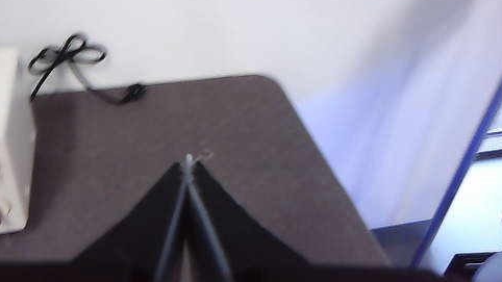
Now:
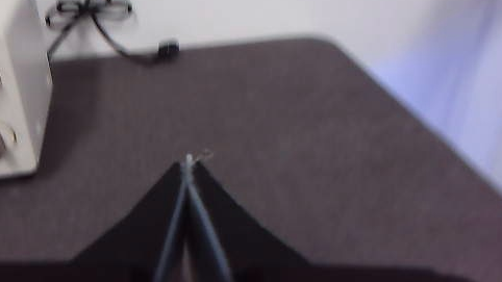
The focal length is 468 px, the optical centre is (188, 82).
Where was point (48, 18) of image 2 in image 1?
[31, 63]
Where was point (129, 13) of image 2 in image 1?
[103, 58]
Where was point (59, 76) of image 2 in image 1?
[41, 119]
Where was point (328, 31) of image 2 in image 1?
[275, 70]
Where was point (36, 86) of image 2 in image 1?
[24, 152]
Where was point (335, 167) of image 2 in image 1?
[263, 219]
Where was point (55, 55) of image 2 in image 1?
[37, 93]
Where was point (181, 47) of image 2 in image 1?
[147, 84]
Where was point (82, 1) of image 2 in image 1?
[62, 48]
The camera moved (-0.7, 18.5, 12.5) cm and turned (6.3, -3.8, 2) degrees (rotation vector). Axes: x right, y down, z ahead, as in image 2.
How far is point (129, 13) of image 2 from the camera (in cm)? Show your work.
Same point in image 1: (103, 58)
Lens distortion: small
Without the rotation = (103, 58) rotated by (-6.3, 3.8, -2) degrees = (135, 112)
Disparity in y = 112 - 13 = 99 px
Pixels from centre = 112 - 82 = 30 px
Depth = (focal length * move down - pixels from centre * move ahead) / disparity = (468 * 18.5 - 30 * 12.5) / 99 = (8658 - 375) / 99 = 8283 / 99 = 83.7 cm
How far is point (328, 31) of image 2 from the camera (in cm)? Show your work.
Same point in image 1: (275, 70)
Lens distortion: small
Without the rotation = (275, 70) rotated by (-6.3, 3.8, -2) degrees = (308, 118)
Disparity in y = 118 - 31 = 87 px
Pixels from centre = 118 - 82 = 36 px
Depth = (focal length * move down - pixels from centre * move ahead) / disparity = (468 * 18.5 - 36 * 12.5) / 87 = (8658 - 450) / 87 = 8208 / 87 = 94.3 cm
